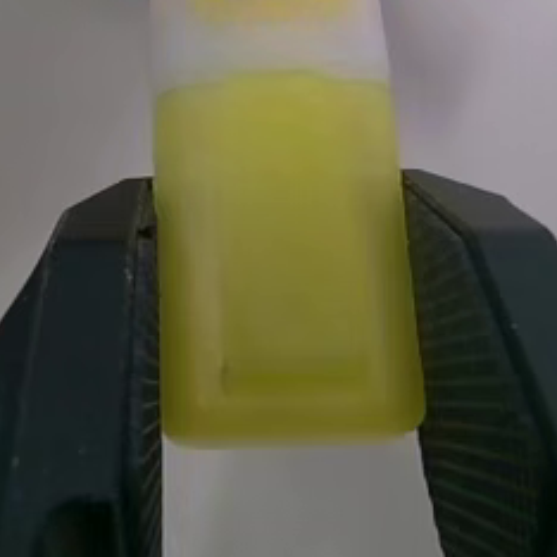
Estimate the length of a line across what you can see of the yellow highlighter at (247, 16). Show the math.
Real span ≈ 2.4 cm
Endpoints: (153, 21), (379, 10)
Apparent span = √((379 − 153)² + (21 − 10)²) = 226 px
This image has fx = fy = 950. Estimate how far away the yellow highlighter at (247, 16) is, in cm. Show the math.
Depth = focal length × real span ÷ apparent span = 950 × 2.4 ÷ 226 = 10.1 cm
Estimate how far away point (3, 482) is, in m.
0.06
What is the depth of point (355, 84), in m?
0.09
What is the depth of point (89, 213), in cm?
8.5
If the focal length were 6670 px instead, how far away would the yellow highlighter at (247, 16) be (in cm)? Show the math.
Depth = focal length × real span ÷ apparent span = 6670 × 2.4 ÷ 226 = 70.8 cm
